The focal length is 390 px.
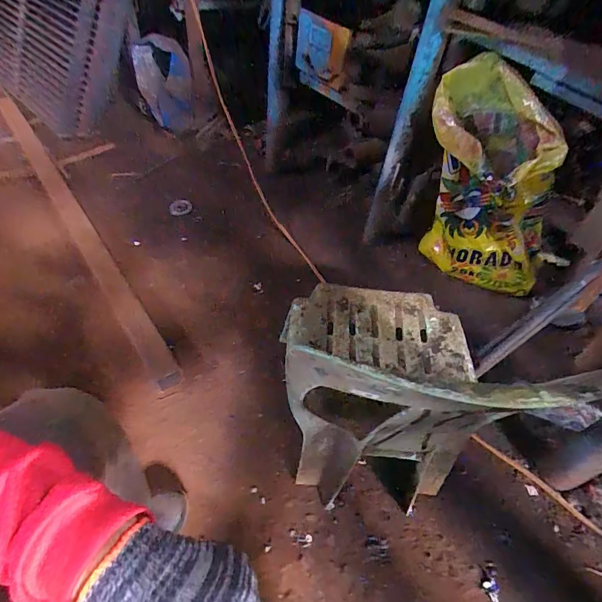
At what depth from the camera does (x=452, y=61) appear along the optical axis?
1.035 meters

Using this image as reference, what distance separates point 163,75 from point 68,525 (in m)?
1.651

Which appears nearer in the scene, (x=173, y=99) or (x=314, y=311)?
(x=314, y=311)

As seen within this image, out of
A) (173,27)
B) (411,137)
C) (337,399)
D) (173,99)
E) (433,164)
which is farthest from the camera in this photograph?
(173,99)

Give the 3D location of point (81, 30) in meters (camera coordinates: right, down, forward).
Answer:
(-0.753, -0.929, 1.351)

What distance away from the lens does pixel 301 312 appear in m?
0.861

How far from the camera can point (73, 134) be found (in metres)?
1.571

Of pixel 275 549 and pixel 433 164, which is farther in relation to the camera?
pixel 433 164

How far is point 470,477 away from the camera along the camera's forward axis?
0.832 meters

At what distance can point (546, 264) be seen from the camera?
1.325 m

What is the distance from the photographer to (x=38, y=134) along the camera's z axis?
1.525 meters

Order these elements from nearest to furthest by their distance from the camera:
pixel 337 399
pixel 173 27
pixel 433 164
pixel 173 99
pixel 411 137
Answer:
pixel 337 399 → pixel 411 137 → pixel 433 164 → pixel 173 27 → pixel 173 99

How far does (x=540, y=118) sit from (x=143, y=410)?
1.097m

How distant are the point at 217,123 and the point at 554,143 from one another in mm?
1226

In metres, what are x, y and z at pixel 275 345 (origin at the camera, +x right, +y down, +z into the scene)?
(-0.064, 0.112, 1.003)

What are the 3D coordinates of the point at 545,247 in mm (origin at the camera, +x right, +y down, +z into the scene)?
(813, -179, 1309)

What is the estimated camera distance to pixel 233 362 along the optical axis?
0.986m

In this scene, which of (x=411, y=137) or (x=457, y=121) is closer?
(x=457, y=121)

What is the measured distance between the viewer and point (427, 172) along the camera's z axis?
1202 millimetres

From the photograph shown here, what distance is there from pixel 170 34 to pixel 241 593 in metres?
1.686

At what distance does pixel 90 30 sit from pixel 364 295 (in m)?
1.295

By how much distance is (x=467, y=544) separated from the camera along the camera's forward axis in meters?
0.756

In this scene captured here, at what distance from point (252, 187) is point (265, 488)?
943 mm
